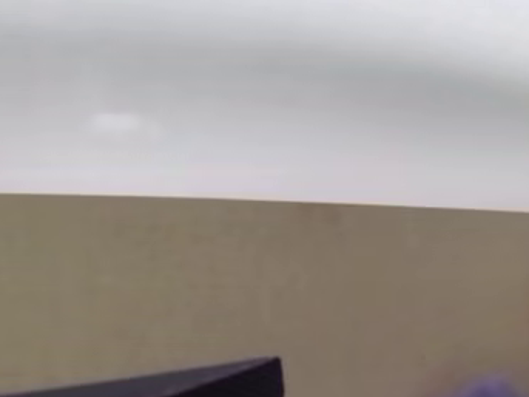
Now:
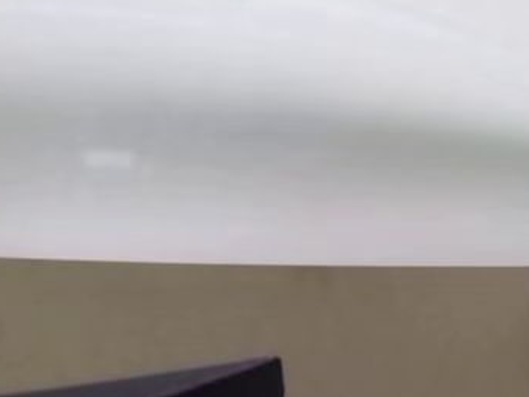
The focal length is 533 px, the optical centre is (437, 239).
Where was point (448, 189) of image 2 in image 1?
[461, 133]
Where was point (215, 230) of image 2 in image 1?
[221, 170]
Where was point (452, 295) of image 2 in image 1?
[464, 241]
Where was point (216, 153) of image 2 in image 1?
[225, 87]
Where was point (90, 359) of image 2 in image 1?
[89, 298]
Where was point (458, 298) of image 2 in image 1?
[470, 245]
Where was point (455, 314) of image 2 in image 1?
[467, 260]
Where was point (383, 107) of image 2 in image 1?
[398, 42]
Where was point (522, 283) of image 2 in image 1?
out of view
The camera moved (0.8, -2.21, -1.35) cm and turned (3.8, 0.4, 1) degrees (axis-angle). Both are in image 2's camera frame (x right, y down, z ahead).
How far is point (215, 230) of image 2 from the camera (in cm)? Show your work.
Same point in image 1: (221, 170)
Lens distortion: too large to triangulate
Depth ≈ 49.3 cm
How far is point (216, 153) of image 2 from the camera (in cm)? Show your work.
Same point in image 1: (225, 87)
Lens distortion: too large to triangulate
Depth ≈ 41.3 cm
